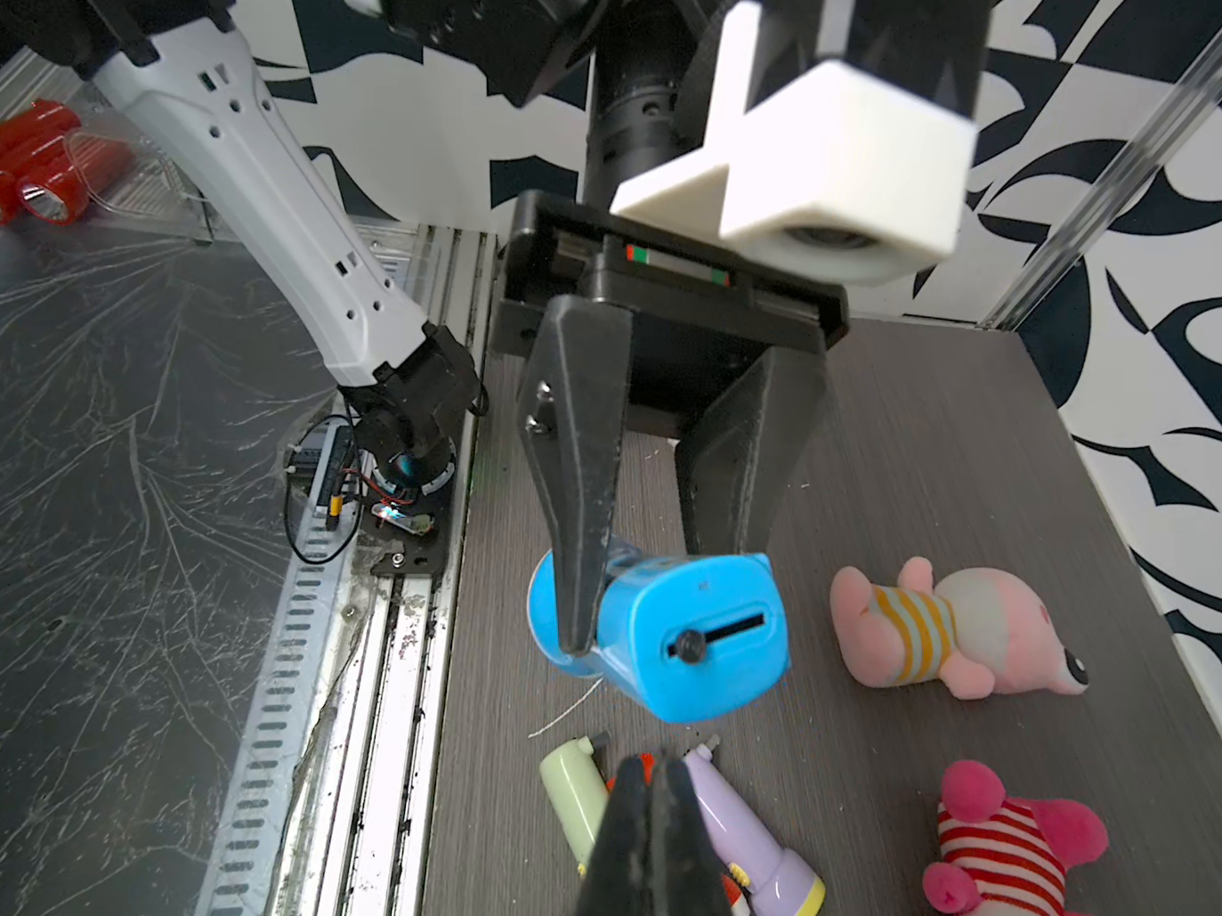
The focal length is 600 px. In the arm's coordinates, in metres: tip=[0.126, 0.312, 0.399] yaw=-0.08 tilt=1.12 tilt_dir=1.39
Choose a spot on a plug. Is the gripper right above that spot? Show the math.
Plug: at (686, 643)
Going straight down, the gripper lands at: (557, 896)
Offset right in the picture ≈ 0.006 m
Offset up in the picture ≈ 0.027 m
Picture right, in the arm's axes = (cos(yaw), sin(yaw)) = (cos(-0.08), sin(-0.08)) = (0.997, -0.080)
Picture up, in the arm's axes = (-sin(yaw), cos(yaw)) = (0.080, 0.997)
Move = offset right × picture right + offset up × picture up = 0.006 × (0.997, -0.080) + 0.027 × (0.080, 0.997) = (0.008, 0.026) m
Goal = tip + move = (0.126, 0.312) + (0.008, 0.026) = (0.134, 0.338) m
Length of the move = √(0.008² + 0.026²) = 0.027 m
Lined up (within 0.02 m)? 0.027 ≥ 0.02, so no
